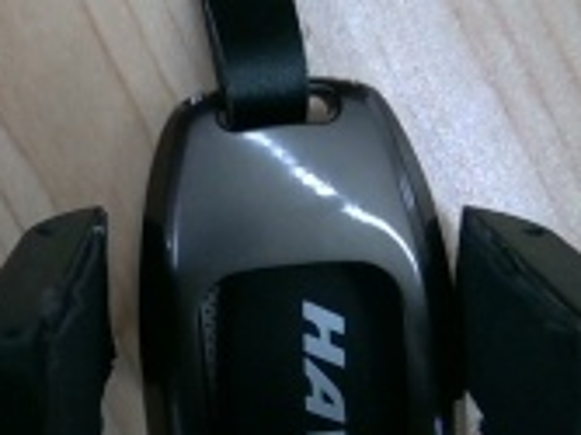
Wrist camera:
The glossy black key fob located at (290, 381) — depth?

8.7 centimetres

So how far away from us is point (353, 412) in this picture?

8.7 centimetres

Depth to point (53, 57), please.

10.8 centimetres

Let me know the depth of point (116, 252).

10.8 centimetres

If I'm looking through this camera, how far away is point (116, 318)?

9.5 centimetres

distance from camera to point (57, 137)?

10.8 centimetres

